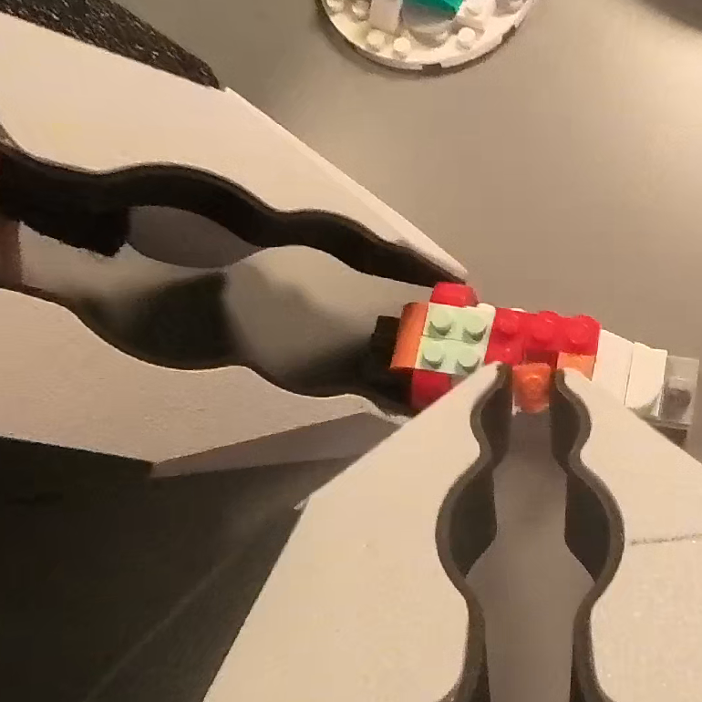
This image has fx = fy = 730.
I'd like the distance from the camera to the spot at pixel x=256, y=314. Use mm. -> The range from the camera to the spot at pixel x=256, y=314 is 209 mm.
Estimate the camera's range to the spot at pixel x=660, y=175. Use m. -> The spot at pixel x=660, y=175 appears at a camera distance of 0.187 m.
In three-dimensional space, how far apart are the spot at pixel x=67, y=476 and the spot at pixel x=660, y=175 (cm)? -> The straight-line distance between the spot at pixel x=67, y=476 and the spot at pixel x=660, y=175 is 15.3 cm.
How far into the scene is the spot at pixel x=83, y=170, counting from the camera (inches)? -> Looking through the camera, the spot at pixel x=83, y=170 is about 5.9 in away.
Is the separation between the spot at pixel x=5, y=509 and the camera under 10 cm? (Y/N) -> N
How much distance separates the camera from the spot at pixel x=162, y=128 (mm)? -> Seen from the camera, the spot at pixel x=162, y=128 lies at a depth of 155 mm.
